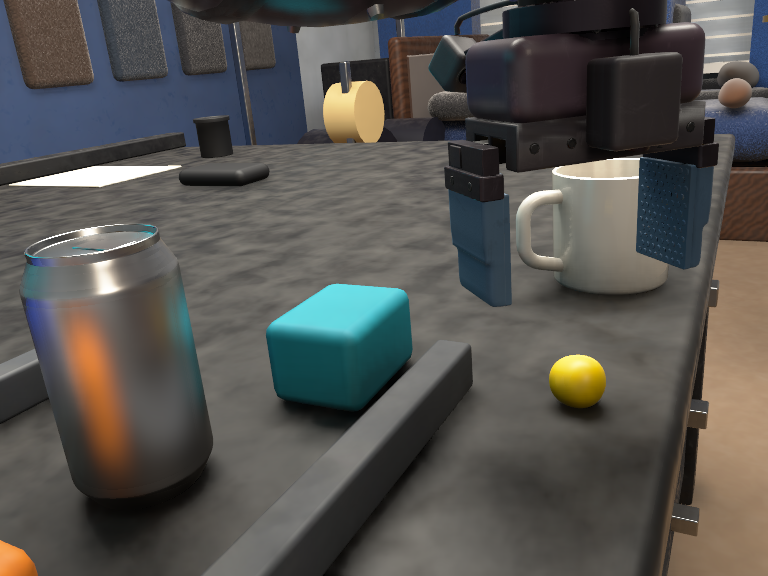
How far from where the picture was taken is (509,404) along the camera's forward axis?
36.3 cm

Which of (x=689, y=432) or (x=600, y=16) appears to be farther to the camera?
(x=689, y=432)

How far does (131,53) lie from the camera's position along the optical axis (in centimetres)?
316.0

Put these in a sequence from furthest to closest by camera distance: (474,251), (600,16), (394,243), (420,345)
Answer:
(394,243) → (420,345) → (474,251) → (600,16)

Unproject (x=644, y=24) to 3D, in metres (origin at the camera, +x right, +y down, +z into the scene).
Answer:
(0.105, -0.106, 0.266)

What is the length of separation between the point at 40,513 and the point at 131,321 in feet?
0.368

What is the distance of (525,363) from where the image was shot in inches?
16.07

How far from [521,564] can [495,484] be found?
0.164ft

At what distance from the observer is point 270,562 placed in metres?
0.223

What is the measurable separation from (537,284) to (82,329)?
1.217ft

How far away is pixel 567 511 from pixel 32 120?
3069 mm

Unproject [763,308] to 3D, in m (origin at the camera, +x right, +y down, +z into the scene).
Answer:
(1.328, 0.072, 2.308)

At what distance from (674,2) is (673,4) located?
16mm

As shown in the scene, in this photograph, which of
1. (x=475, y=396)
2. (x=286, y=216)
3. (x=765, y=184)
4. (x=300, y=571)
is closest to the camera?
(x=300, y=571)

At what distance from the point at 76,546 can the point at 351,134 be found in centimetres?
276.7

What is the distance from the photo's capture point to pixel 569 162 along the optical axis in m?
0.284

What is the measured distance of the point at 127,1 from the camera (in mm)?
3116

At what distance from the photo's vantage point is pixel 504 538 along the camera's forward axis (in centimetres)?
26.4

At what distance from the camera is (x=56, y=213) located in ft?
3.405

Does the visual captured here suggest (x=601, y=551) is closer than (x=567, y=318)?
Yes

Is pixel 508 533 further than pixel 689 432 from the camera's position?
No

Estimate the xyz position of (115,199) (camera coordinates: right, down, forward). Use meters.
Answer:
(-0.454, -0.150, 1.115)

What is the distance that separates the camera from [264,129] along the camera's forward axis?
414.1 cm
